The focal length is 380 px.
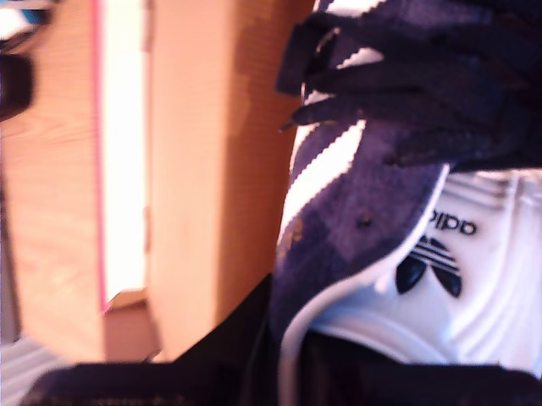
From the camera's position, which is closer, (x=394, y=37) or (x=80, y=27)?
(x=394, y=37)

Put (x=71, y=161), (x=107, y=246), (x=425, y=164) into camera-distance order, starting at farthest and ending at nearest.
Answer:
(x=71, y=161) > (x=107, y=246) > (x=425, y=164)

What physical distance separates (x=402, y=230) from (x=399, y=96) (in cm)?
3.4

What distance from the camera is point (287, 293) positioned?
92mm

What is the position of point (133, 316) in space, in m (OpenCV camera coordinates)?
(-0.137, 0.110, 0.373)

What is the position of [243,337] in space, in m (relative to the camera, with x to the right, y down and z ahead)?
(-0.007, 0.031, 0.088)

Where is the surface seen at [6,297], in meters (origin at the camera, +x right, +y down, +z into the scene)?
(-0.358, 0.126, 0.513)

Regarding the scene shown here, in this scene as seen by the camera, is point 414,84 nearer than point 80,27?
Yes

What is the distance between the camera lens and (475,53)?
0.09 metres

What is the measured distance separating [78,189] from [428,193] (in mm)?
437

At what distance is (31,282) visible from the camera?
1.654ft

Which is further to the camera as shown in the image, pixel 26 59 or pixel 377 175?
pixel 26 59

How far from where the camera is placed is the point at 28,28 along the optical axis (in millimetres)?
440

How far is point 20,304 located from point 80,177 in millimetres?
229

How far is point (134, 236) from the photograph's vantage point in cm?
37.8

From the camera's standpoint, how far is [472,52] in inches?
3.69

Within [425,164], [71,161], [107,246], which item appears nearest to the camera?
[425,164]

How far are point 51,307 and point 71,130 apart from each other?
0.22 meters

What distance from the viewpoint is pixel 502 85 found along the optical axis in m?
0.09

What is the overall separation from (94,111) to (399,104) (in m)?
0.40

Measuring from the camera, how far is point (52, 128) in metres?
0.46

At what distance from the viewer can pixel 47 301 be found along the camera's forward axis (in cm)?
48.7

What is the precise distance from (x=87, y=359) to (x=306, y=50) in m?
0.46
